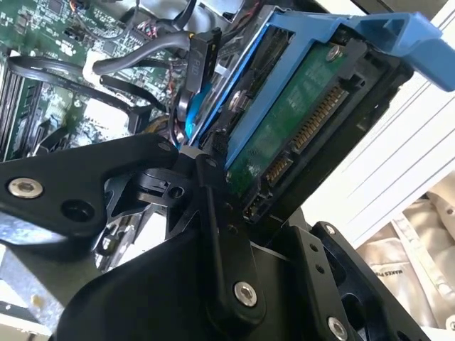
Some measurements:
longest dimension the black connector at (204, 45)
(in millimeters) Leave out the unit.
23

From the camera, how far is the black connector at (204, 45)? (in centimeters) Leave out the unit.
10.8

